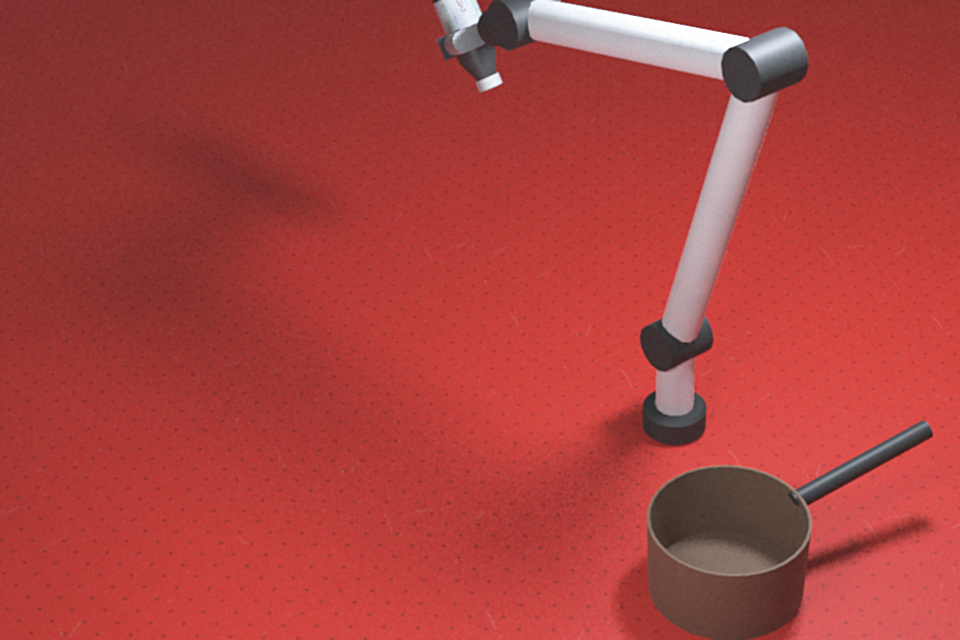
Question: How far does the camera sit from the pot at column 742, row 540?
Answer: Maybe 202 cm.

Question: Find the depth of the point at column 690, row 182.
Answer: Around 263 cm.

Question: In the actual world, the bottle at column 477, row 56 is how far from the point at column 643, row 337?
Answer: roughly 40 cm

Question: Q: distance between the pot at column 742, row 540 and the point at column 690, row 182?
Answer: Best guess: 74 cm.

